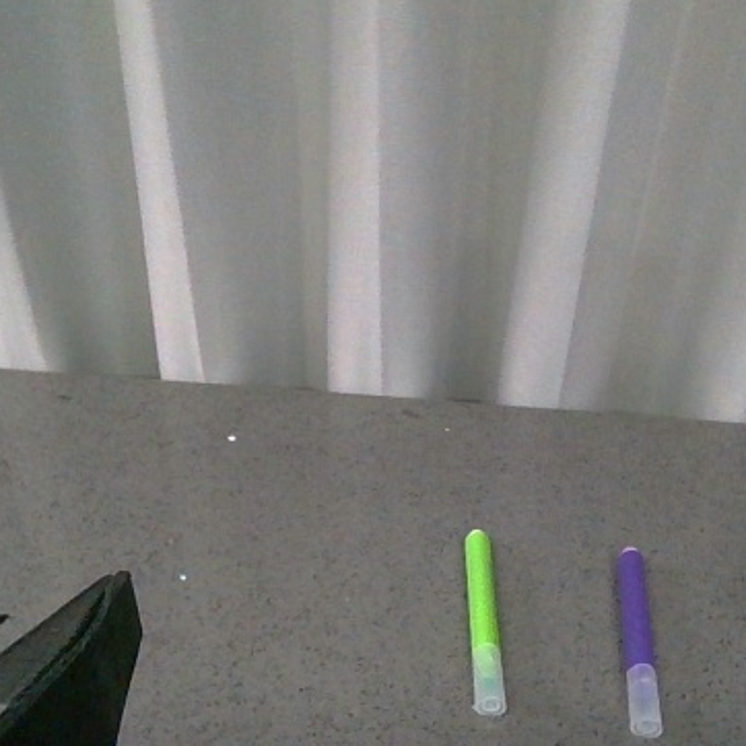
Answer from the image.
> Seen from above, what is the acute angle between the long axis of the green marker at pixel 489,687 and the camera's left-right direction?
87 degrees
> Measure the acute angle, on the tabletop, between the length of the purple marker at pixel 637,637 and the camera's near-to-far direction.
10 degrees
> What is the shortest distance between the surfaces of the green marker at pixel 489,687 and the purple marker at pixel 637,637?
64 mm
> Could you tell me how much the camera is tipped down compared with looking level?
27 degrees
